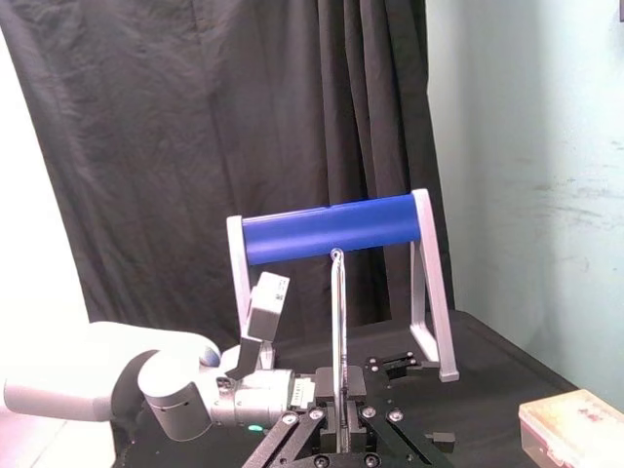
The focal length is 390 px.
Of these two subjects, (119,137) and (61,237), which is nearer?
(119,137)

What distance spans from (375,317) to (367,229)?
63.8cm

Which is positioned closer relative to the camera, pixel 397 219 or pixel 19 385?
pixel 19 385

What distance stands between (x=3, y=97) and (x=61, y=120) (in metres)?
0.20

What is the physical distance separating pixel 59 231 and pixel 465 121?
1458mm

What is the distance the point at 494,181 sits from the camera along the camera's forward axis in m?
1.05

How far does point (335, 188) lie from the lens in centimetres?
108.1

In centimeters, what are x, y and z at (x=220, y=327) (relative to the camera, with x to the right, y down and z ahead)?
(-34.5, 31.6, 139.5)

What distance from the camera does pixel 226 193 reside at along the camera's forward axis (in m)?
1.28

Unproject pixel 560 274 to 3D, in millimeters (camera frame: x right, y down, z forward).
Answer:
(563, 79, 877)

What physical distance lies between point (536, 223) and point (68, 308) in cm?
158.7

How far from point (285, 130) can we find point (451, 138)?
0.53 m

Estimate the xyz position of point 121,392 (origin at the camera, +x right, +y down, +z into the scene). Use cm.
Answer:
(-19.8, 15.5, 38.8)

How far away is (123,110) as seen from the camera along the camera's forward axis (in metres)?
1.29

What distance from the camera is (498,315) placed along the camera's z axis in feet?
3.85

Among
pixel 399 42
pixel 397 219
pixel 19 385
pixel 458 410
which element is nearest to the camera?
pixel 19 385

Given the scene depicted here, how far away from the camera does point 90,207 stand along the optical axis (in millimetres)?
1391

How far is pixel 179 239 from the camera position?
1348 millimetres

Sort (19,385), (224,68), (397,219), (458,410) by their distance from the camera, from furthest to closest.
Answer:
(224,68)
(397,219)
(458,410)
(19,385)

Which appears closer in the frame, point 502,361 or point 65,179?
point 502,361

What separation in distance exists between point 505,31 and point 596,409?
85.3 centimetres

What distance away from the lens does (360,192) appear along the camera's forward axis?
1089 millimetres

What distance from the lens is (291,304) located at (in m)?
1.24
